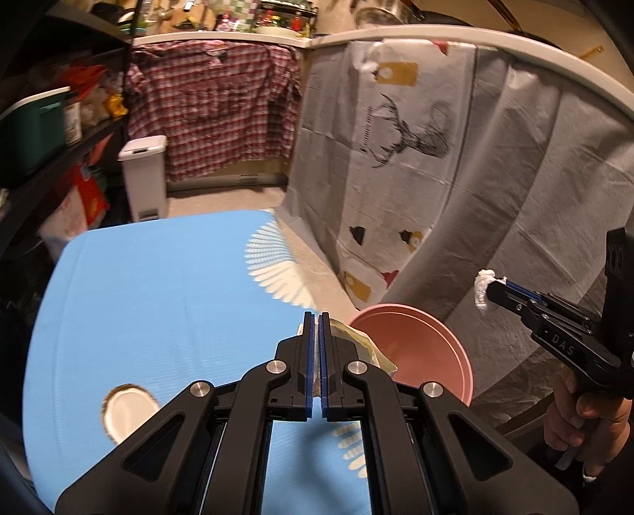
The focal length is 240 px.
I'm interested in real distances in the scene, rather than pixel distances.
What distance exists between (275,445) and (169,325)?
19.2 cm

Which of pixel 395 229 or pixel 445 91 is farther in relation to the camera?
pixel 395 229

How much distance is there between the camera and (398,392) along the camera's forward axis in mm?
66

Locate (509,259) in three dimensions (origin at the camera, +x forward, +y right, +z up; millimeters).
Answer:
(329, 336, -3)

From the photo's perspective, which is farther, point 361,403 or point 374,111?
point 374,111

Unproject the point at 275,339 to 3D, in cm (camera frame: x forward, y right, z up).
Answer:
(28.5, -5.2, -10.0)

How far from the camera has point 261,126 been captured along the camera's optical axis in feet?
3.298

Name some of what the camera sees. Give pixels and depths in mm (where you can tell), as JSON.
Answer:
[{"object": "white pedal bin", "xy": [145, 178], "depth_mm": 740}, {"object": "grey deer-print cloth", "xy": [416, 158], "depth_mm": 461}, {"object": "pink bin", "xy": [420, 349], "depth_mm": 430}, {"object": "blue table", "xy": [159, 297], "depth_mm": 286}, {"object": "white tissue", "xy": [484, 289], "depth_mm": 182}, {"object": "cream paper wrapper", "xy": [359, 341]}]

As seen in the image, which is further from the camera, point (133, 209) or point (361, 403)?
point (133, 209)

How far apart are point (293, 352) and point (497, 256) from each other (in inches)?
16.95

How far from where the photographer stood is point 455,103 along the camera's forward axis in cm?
34.3

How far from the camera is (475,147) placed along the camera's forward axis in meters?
0.342

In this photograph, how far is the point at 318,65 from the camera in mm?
782

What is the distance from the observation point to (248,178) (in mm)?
1241

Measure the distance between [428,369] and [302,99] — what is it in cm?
113.6

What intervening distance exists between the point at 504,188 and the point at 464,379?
1.084 feet

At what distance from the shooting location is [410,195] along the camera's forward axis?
51.0 cm

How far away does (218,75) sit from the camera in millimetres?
768
